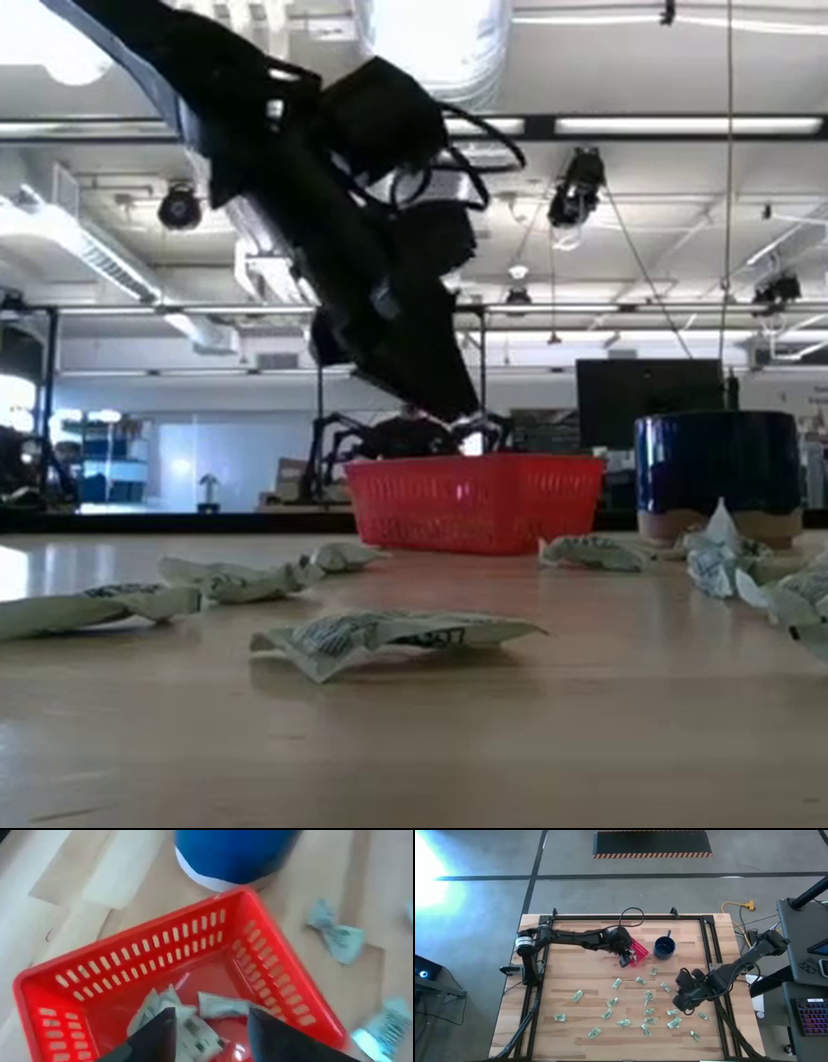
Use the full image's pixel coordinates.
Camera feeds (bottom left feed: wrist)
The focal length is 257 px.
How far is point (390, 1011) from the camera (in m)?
0.189
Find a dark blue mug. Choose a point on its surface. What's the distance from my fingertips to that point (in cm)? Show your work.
Where the fingertips would meet: at (213, 1019), depth ≈ 11.0 cm
Dark blue mug: at (235, 854), depth ≈ 18.0 cm
Ahead = object depth − fingertip depth = 18.0 − 11.0 = 7.0 cm
Right of the fingertips ≈ 2.2 cm
Down from the fingertips ≈ -10.4 cm
Straight-line distance = √(ahead² + right² + down²) = √(7.0² + 2.2² + (-10.4)²) = 12.7 cm
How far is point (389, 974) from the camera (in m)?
0.208
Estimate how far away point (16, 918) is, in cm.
21.3
